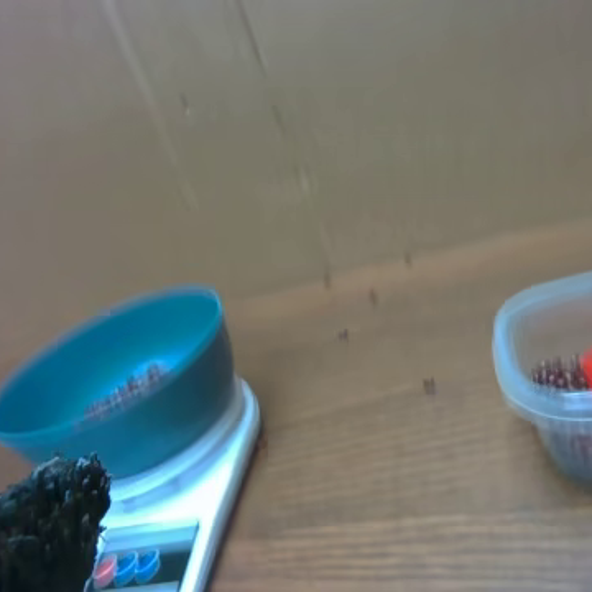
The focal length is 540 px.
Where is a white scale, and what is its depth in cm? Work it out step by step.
Location: (166, 518)
Edges: (139, 474), (232, 507)
Size in pixels = √((232 - 139)² + (507 - 474)²) = 99 px
Real size ≈ 6.3 cm
Depth = focal length × real size / size in pixels = 540 × 6.3 / 99 = 34.4 cm
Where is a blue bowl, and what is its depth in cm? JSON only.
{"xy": [163, 329], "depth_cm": 44.8}
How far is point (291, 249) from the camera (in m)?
0.64
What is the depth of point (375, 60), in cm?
53.5
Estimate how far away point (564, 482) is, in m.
0.29
